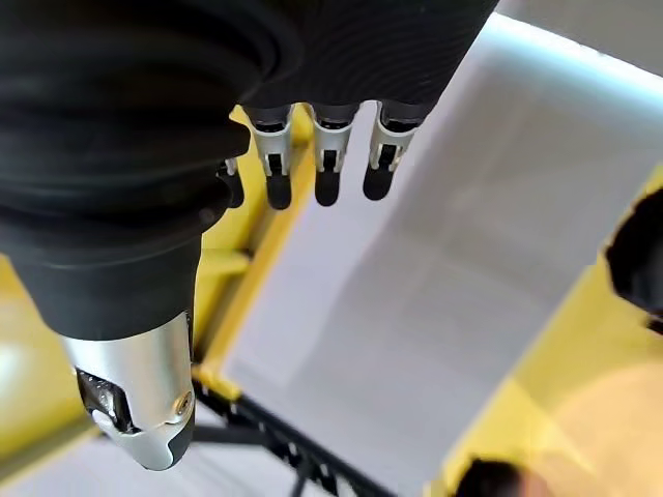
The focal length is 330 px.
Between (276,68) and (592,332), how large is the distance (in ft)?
1.280

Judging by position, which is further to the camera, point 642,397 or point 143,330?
point 642,397

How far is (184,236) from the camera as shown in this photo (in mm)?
67

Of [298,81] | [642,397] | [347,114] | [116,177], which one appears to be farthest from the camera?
[642,397]

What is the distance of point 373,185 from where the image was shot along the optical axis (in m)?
0.164

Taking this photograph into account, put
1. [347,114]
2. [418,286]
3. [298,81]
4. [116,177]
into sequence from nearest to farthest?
1. [116,177]
2. [298,81]
3. [347,114]
4. [418,286]

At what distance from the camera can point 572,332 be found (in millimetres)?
329

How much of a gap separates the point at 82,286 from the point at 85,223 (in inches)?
0.67

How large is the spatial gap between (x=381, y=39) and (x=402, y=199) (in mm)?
654

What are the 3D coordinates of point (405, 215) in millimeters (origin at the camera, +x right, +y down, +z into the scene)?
(191, -103, 696)

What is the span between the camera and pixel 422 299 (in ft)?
2.293

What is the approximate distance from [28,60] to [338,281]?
0.708 metres

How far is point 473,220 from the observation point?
66.6cm

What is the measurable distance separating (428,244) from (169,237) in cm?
67.9

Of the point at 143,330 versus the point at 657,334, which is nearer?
the point at 143,330

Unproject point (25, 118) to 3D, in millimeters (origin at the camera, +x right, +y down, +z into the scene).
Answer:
(-40, -20, 44)

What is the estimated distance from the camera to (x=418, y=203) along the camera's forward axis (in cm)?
68.8

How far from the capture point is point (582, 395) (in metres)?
0.314

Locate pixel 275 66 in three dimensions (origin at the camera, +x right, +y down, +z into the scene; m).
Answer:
(-0.008, -0.038, 0.063)

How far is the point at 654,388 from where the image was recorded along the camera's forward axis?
0.931ft

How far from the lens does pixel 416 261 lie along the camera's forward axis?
2.285 ft

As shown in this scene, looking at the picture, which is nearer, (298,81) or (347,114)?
(298,81)

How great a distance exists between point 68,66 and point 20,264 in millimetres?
40
